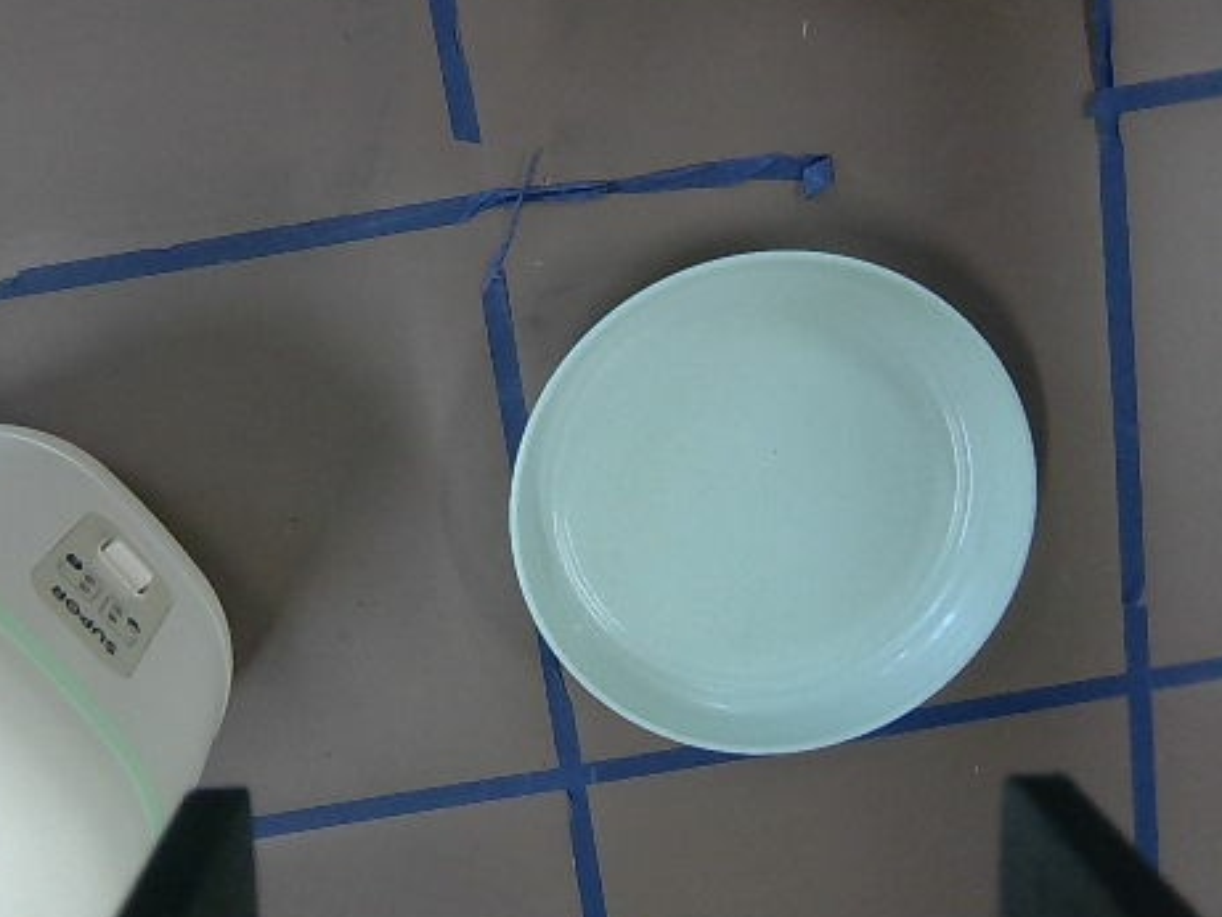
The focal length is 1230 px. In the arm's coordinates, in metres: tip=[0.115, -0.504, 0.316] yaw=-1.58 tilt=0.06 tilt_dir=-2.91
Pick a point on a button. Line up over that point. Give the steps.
Button: pixel (117, 555)
Spot straight below the gripper: (551, 398)
Error right in the picture ≈ -0.146 m
Error up in the picture ≈ -0.041 m
Picture right, in the arm's axes = (cos(yaw), sin(yaw)) = (cos(-1.58), sin(-1.58)) = (-0.009, -1.000)
Picture up, in the arm's axes = (-sin(yaw), cos(yaw)) = (1.000, -0.009)
Move = error right × picture right + error up × picture up = -0.146 × (-0.009, -1.000) + (-0.041) × (1.000, -0.009) = (-0.040, 0.146) m
Goal = tip + move = (0.115, -0.504) + (-0.040, 0.146) = (0.075, -0.358) m
Length of the move = √((-0.040)² + 0.146²) = 0.151 m
Lined up before moving (within 0.02 m)? 0.151 ≥ 0.02, so no
